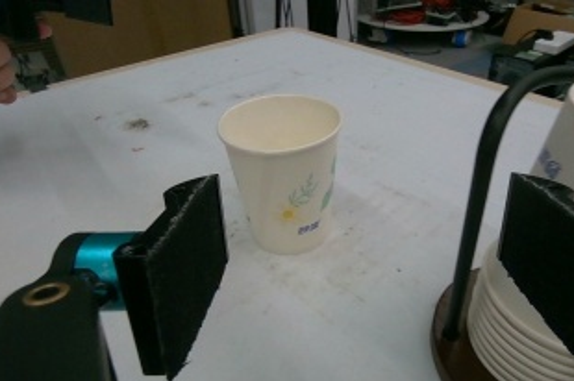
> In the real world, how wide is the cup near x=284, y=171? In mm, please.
~58mm
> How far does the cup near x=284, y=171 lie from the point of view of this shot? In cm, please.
~21.3cm
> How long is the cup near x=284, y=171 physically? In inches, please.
~3.8in
